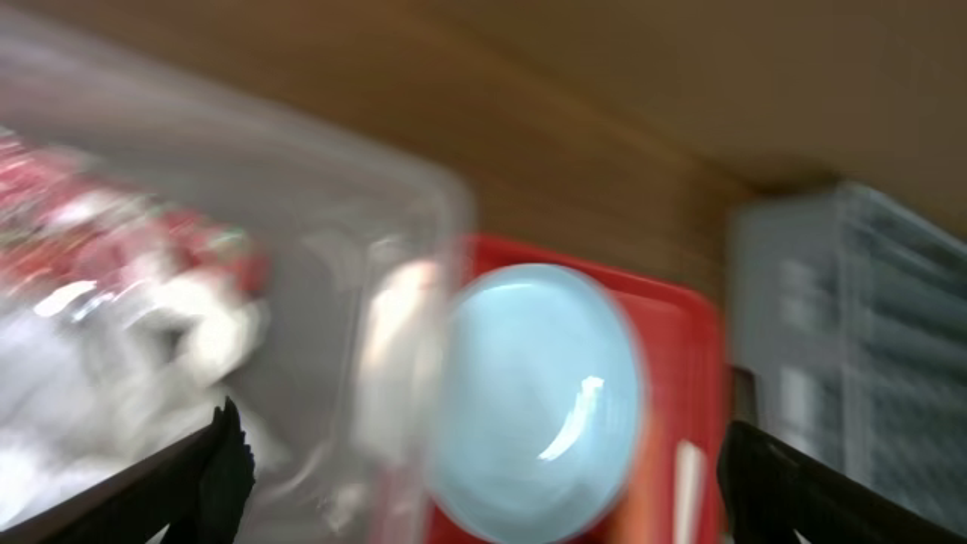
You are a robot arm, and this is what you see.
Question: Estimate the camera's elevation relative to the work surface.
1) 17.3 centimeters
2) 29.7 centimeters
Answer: 2) 29.7 centimeters

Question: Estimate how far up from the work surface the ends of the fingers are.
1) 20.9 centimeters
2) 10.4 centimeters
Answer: 1) 20.9 centimeters

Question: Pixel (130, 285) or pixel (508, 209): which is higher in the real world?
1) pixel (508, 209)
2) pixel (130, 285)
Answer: 2) pixel (130, 285)

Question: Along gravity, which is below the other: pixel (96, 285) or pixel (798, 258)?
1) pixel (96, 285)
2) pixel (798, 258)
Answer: 1) pixel (96, 285)

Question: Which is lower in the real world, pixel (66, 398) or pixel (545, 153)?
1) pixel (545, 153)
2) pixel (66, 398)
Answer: 1) pixel (545, 153)

